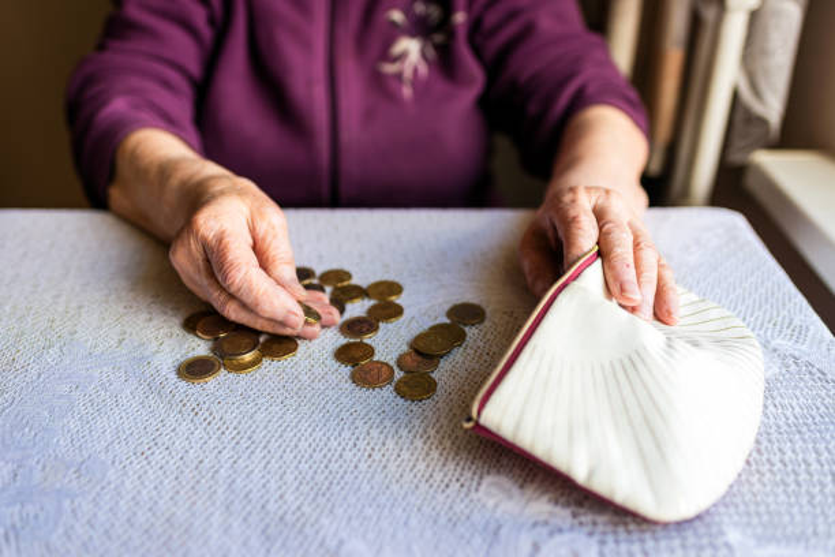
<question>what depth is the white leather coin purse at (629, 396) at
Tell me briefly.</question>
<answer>Depth: 18.1 inches.</answer>
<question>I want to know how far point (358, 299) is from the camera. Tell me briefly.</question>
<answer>It's roughly 24.1 inches from the lens.</answer>
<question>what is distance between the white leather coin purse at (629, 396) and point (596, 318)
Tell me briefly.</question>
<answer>It's about 2.1 inches.</answer>
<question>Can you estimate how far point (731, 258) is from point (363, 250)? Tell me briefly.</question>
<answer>10.8 inches or so.</answer>
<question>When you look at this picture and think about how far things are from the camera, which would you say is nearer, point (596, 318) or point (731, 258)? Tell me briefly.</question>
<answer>Point (596, 318) is the nearer one.</answer>
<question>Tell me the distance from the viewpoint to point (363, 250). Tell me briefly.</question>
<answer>26.6 inches or so.</answer>
